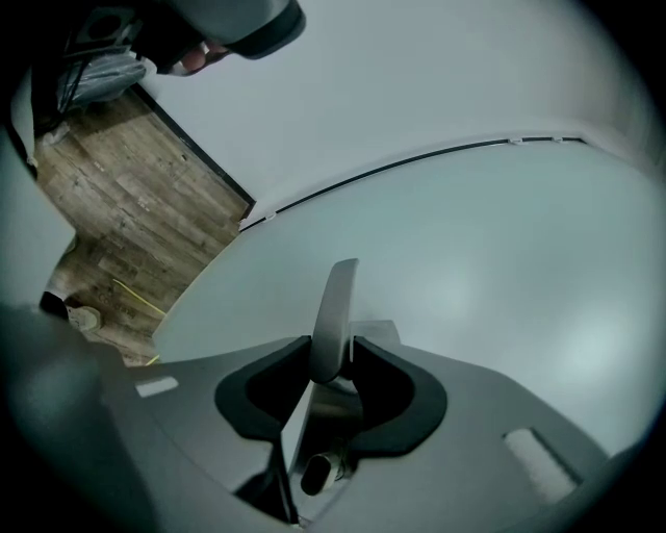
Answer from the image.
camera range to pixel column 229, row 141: 25.4 inches.
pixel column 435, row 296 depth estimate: 12.1 inches.
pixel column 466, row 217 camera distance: 13.8 inches.
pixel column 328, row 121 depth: 22.7 inches.
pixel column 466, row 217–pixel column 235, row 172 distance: 46.8 inches.
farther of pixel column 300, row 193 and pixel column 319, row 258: Pixel column 300, row 193.
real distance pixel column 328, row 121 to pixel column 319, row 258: 25.4 inches.
